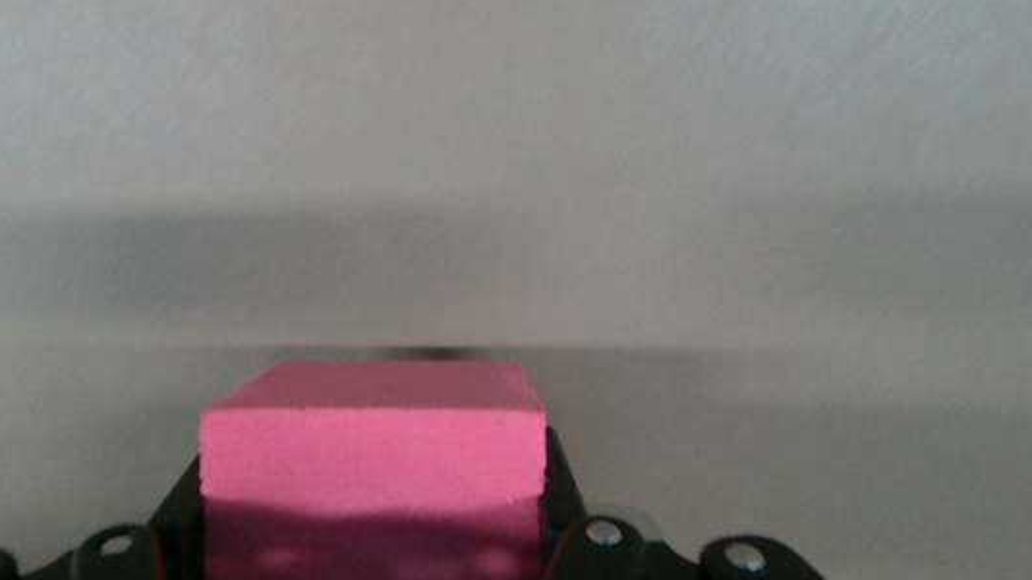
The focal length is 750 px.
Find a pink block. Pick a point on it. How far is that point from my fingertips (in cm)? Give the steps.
Where the fingertips would meet: pixel (384, 457), depth: about 16.4 cm
Pink block: pixel (372, 490), depth: about 12.3 cm
Ahead = object depth - fingertip depth = 12.3 - 16.4 = -4.1 cm
Right of the fingertips: about 0.1 cm
Down from the fingertips: about -0.9 cm
Total distance = sqrt(ahead^2 + right^2 + down^2) = sqrt((-4.1)^2 + 0.1^2 + (-0.9)^2) = 4.2 cm
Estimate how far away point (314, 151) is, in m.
0.219
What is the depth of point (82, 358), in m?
0.234
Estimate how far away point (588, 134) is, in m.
0.207
